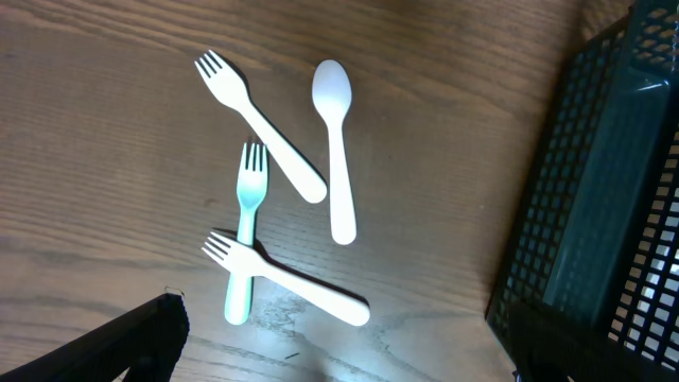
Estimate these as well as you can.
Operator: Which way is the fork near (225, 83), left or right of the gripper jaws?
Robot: left
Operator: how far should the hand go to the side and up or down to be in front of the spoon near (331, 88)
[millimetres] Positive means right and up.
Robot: (-9, +21)
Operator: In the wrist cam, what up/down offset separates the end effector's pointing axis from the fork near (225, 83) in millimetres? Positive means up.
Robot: +27
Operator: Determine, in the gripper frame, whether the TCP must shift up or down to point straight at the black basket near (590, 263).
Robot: down
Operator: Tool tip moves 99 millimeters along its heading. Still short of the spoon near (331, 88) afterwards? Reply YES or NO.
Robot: YES
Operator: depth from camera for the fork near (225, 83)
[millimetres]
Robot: 291
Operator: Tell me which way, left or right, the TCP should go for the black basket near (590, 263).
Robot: right
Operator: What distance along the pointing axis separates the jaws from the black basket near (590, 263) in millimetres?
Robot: 184
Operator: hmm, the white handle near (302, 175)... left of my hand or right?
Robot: left
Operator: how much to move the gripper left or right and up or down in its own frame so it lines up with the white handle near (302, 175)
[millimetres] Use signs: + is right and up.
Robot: (-34, -48)
